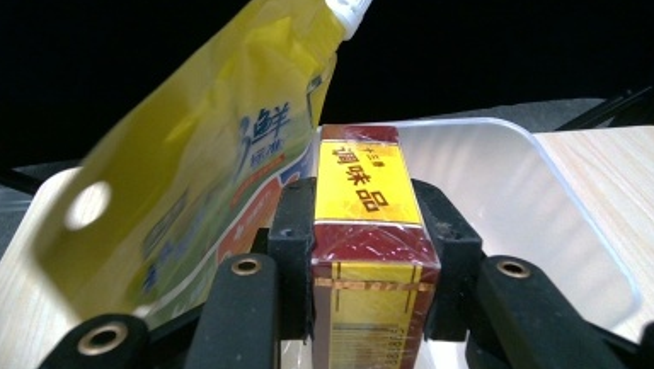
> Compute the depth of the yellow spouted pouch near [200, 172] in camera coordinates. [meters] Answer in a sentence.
Along the camera's viewing axis, the yellow spouted pouch near [200, 172] is 0.093 m out.
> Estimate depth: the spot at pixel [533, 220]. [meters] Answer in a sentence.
The depth of the spot at pixel [533, 220] is 0.225 m.
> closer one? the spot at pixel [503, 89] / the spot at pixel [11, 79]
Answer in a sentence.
Of the spot at pixel [503, 89] and the spot at pixel [11, 79], the one in front from the camera's view is the spot at pixel [11, 79].
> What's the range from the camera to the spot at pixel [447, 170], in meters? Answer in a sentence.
The spot at pixel [447, 170] has a depth from the camera of 0.258 m.
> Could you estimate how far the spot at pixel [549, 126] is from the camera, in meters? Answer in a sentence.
In camera coordinates, the spot at pixel [549, 126] has a depth of 1.171 m.
